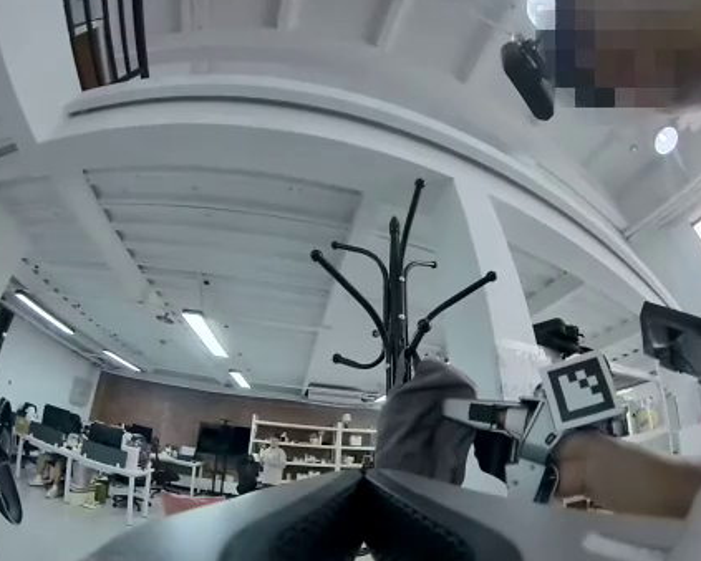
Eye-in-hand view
From the cap at pixel column 423, row 422 to pixel column 367, row 358 it is 3.14 m.
Pixel column 284, row 447 lies at roughly 3.68 m from the camera.
Going straight from pixel column 372, row 144 to pixel column 551, row 485 covers 1.26 m.
In this photo, of pixel column 367, row 358 and the cap at pixel column 423, row 422, the more distant one is pixel column 367, row 358.
Of pixel column 551, row 485 and pixel column 282, row 426, the camera is closer to pixel column 551, row 485.
The range from the camera to pixel column 226, row 177 is 1.47 m.
The picture puts pixel column 372, row 144 at a depth of 1.11 m.
The camera depth at pixel column 231, row 406 is 3.79 m.
